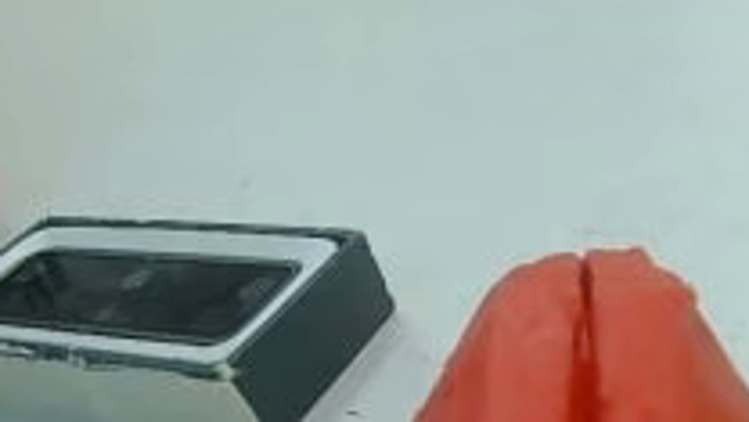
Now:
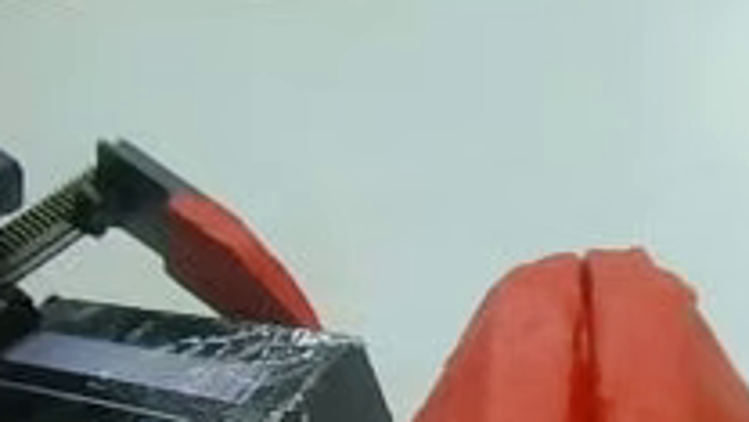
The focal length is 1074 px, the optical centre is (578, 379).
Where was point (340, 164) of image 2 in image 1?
[335, 56]
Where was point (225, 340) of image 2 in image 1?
moved
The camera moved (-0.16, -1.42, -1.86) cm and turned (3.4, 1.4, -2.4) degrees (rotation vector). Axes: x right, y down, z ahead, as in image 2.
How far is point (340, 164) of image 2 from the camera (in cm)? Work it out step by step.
In image 1: (335, 56)
Lens distortion: small
Corrected for the turn = (335, 56) rotated by (-3.4, -1.4, 2.4) degrees = (324, 112)
Disparity in y = 112 − 164 = -52 px
Pixels from centre = 112 − 379 = -267 px
Depth = (focal length × move down − pixels from centre × move ahead) / disparity = (1074 × (-1.42) − (-267) × (-1.86)) / (-52) = (-1525.08 − 496.62) / (-52) = -2021.7 / (-52) = 38.9 cm
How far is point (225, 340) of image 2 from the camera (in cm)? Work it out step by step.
In image 1: it moved, so can't triangulate
Depth ≈ 24.5 cm
